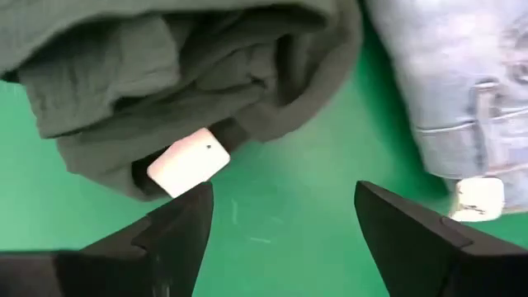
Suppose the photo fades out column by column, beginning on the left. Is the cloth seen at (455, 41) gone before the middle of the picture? no
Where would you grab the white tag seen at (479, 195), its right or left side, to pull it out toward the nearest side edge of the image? right
